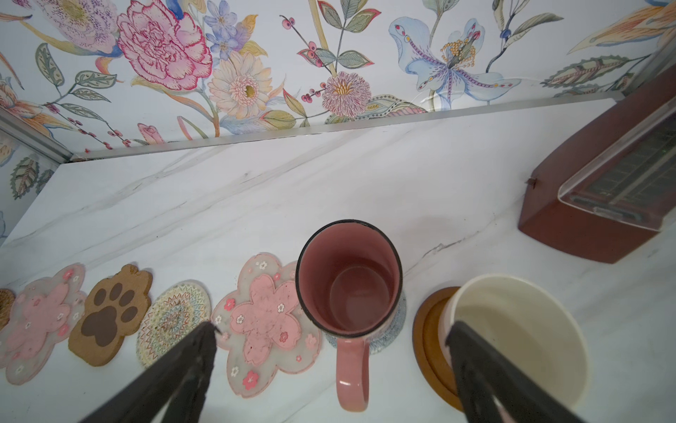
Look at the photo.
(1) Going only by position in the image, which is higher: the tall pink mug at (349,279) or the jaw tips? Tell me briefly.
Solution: The tall pink mug at (349,279) is higher in the image.
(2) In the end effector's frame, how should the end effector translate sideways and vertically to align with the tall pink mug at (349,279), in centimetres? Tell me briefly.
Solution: It's 2.9cm right and 12.7cm down.
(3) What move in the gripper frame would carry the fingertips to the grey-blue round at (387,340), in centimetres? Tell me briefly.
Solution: Move the gripper 6.8cm right, 16.2cm down and 10.7cm forward.
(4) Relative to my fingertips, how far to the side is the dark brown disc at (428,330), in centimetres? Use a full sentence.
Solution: Compared with the fingertips, the dark brown disc at (428,330) sits off to the side by 11.0cm right.
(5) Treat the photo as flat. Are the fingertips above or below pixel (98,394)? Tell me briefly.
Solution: The fingertips appear above pixel (98,394) in the photo.
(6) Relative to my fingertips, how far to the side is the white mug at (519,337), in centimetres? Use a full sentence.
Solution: Compared with the fingertips, the white mug at (519,337) sits off to the side by 16.9cm right.
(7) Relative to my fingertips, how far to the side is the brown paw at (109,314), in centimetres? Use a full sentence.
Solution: Compared with the fingertips, the brown paw at (109,314) sits off to the side by 31.6cm left.
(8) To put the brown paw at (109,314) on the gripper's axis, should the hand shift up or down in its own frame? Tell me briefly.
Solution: Move the gripper down.
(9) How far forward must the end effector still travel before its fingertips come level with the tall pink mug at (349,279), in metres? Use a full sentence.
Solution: Measured along the approach axis, the fingertips are short of the tall pink mug at (349,279) by 0.160m.
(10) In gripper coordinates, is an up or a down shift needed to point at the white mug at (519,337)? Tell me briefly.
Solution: It's down in the gripper's frame.
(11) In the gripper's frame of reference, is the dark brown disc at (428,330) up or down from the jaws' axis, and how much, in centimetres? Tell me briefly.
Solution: Shift 14.6cm down.
